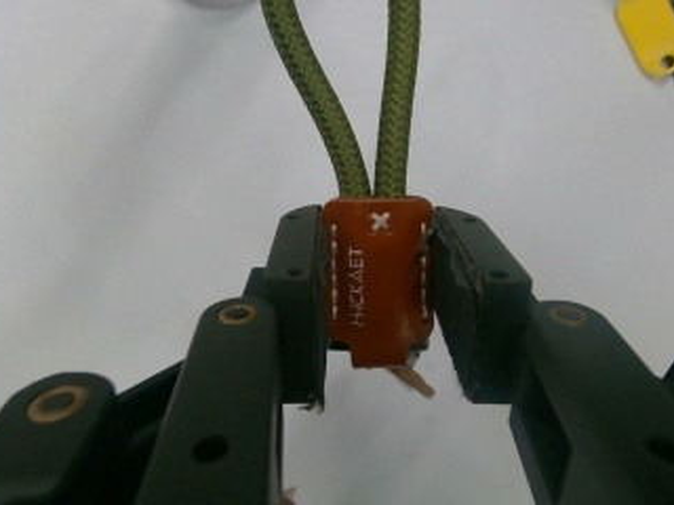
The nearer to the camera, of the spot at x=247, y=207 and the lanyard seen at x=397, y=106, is the lanyard seen at x=397, y=106.
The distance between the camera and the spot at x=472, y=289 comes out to 78 millimetres.
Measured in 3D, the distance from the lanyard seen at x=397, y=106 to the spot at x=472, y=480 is 193 millimetres.
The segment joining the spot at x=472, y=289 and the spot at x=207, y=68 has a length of 197 millimetres.
